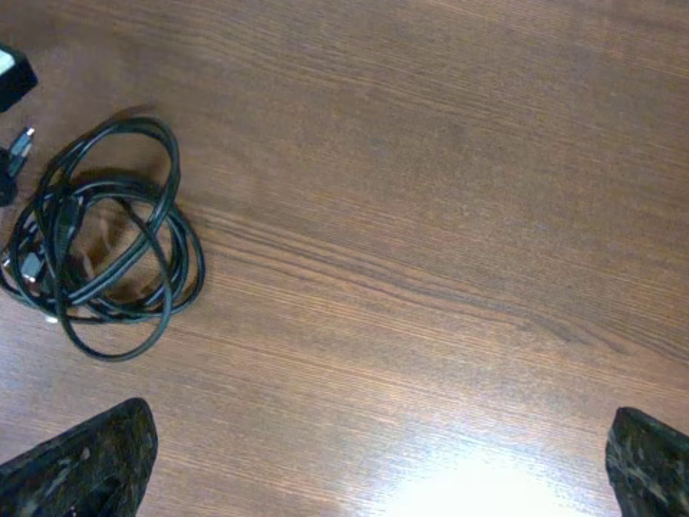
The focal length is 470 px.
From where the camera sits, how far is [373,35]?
16.75 inches

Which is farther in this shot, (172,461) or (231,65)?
(231,65)

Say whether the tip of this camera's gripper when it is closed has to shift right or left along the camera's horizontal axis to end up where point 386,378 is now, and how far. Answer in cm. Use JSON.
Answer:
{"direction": "right", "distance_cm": 2.9}

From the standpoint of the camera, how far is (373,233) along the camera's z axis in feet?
1.340

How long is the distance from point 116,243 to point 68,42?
0.182 m

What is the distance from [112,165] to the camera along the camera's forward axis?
41.1 centimetres

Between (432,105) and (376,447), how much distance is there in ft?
1.001

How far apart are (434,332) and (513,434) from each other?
0.113 m

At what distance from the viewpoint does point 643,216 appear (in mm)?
414

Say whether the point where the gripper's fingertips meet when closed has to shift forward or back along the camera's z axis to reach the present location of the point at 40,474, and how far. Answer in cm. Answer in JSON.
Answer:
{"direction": "back", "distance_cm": 2.6}

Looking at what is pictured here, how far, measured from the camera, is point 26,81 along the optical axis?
13.96 inches

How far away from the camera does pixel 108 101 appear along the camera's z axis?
41.6 centimetres

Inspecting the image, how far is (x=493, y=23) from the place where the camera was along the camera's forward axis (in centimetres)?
42.8

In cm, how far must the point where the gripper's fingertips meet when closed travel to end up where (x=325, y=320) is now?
30.8

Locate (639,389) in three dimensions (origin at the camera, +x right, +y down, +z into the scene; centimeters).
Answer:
(26.8, 11.9, 39.9)

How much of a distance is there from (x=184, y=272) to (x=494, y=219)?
271 mm

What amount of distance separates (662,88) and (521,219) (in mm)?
199

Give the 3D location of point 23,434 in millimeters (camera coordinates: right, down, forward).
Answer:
(-253, 140, 390)

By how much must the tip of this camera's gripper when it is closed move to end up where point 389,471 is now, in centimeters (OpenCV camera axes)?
(3.1, 14.5, 29.5)

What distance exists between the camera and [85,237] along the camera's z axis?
1.329 ft

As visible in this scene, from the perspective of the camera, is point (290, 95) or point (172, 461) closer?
point (172, 461)

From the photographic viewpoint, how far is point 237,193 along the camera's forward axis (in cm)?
41.0

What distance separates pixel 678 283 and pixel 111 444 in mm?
479

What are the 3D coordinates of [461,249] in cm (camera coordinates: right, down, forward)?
(10.5, -0.8, 40.8)
